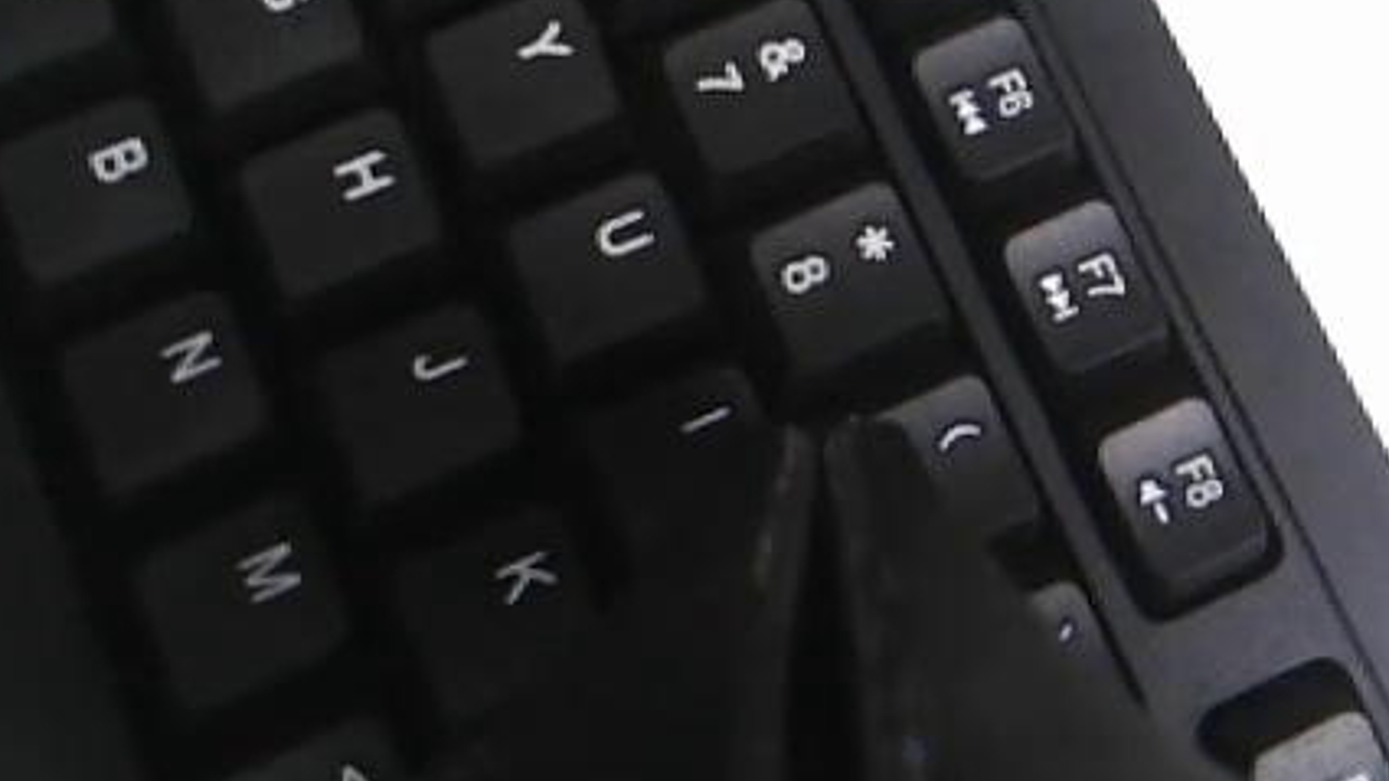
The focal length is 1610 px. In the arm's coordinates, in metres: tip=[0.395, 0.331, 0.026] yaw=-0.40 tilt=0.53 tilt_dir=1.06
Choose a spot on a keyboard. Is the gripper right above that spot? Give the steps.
Keyboard: at (452, 1)
Where the gripper would land: (796, 602)
Offset right in the picture ≈ -0.032 m
Offset up in the picture ≈ 0.053 m
Picture right, in the arm's axes = (cos(yaw), sin(yaw)) = (cos(-0.40), sin(-0.40)) = (0.921, -0.389)
Picture up, in the arm's axes = (-sin(yaw), cos(yaw)) = (0.389, 0.921)
Move = offset right × picture right + offset up × picture up = -0.032 × (0.921, -0.389) + 0.053 × (0.389, 0.921) = (-0.009, 0.061) m
Target = tip + move = (0.395, 0.331) + (-0.009, 0.061) = (0.386, 0.392) m
Length of the move = √((-0.009)² + 0.061²) = 0.062 m
Lined up (within 0.02 m)? 0.062 ≥ 0.02, so no
